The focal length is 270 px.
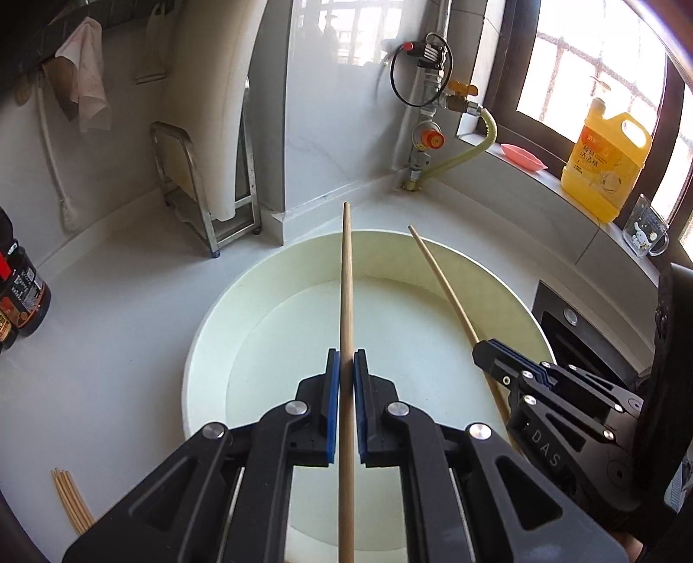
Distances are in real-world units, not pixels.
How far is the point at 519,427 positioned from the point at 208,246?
0.358m

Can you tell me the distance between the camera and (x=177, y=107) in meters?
0.222

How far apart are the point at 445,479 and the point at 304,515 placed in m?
0.151

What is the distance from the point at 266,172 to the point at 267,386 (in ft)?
0.803

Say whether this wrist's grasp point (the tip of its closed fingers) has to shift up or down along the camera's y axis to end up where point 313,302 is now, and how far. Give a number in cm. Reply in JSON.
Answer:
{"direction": "up", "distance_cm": 2.3}

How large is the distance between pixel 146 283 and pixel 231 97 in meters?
0.249

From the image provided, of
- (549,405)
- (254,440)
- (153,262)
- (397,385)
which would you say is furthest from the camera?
(153,262)

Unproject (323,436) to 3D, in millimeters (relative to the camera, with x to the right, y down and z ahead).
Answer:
(-6, 41, 67)

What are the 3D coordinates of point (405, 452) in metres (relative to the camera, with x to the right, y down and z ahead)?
(0.016, 0.044, 0.061)

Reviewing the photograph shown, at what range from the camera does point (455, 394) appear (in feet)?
0.680

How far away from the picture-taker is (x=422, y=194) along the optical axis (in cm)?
49.3

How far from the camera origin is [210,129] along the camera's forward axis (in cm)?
19.3

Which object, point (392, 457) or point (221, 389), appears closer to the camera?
point (392, 457)

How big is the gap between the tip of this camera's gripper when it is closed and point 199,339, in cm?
10.1

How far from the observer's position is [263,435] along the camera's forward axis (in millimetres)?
62

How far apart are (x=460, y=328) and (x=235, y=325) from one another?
21.6cm

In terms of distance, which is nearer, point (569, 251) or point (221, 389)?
point (221, 389)

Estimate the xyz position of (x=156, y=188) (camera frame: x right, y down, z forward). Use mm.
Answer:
(-344, -185, 364)

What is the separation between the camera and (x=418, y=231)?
15.80 inches

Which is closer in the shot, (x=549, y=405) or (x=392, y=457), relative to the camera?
(x=392, y=457)

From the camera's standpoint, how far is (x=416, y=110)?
15.13 inches

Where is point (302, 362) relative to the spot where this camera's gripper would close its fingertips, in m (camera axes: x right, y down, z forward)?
(-0.036, 0.026, 0.084)

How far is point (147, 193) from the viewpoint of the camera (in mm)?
352

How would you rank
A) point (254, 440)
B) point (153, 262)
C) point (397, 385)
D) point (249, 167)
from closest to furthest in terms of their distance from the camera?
1. point (254, 440)
2. point (397, 385)
3. point (249, 167)
4. point (153, 262)

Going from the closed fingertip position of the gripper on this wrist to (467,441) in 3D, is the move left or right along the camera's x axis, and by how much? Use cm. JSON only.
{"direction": "right", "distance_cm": 3.5}

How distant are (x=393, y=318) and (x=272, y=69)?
28.9cm

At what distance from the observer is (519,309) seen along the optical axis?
212 mm
